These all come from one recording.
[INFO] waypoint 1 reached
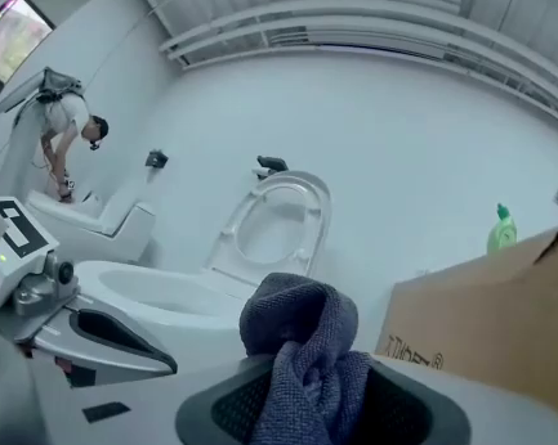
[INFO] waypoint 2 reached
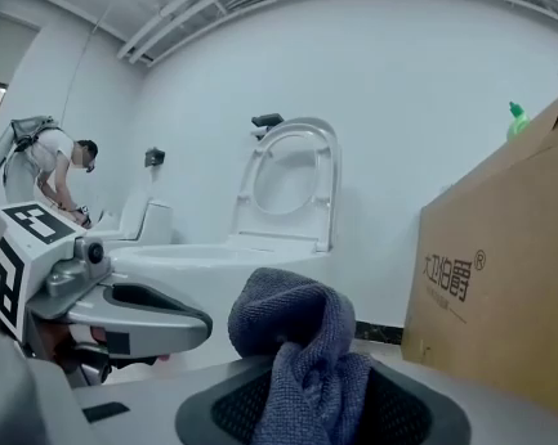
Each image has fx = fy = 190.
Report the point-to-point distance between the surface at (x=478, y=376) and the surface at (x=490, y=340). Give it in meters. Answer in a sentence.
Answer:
They're about 0.057 m apart.
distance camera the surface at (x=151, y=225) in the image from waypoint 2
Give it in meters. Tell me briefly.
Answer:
1.089 m.
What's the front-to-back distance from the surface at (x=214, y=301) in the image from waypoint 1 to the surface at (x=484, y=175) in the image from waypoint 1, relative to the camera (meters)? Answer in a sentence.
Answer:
My estimate is 0.182 m.
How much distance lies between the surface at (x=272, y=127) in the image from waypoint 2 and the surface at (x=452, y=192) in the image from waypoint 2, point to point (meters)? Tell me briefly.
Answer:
0.889 m or so.
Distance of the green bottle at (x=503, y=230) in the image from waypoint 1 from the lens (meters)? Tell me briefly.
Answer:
Depth: 0.265 m.
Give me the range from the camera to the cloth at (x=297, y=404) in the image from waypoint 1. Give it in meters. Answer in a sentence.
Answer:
The camera is 0.049 m from the cloth at (x=297, y=404) in the image from waypoint 1.
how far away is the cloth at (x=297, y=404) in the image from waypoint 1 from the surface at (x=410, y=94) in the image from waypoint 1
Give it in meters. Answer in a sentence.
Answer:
My estimate is 1.690 m.
